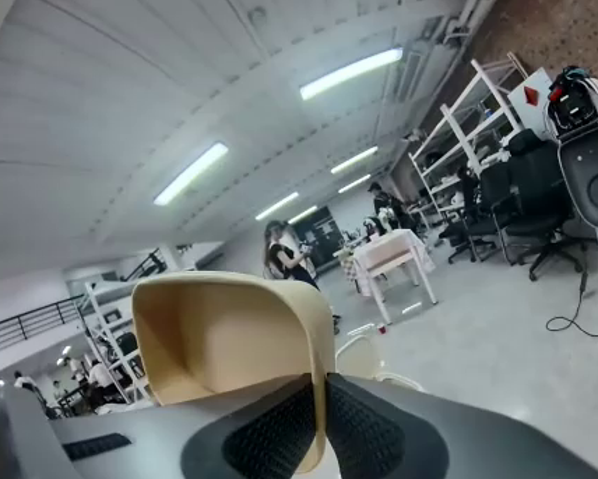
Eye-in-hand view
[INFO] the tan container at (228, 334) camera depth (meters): 0.15
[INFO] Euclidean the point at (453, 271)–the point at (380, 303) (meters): 1.07
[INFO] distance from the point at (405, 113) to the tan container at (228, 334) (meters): 5.01
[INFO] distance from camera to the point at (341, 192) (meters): 5.29
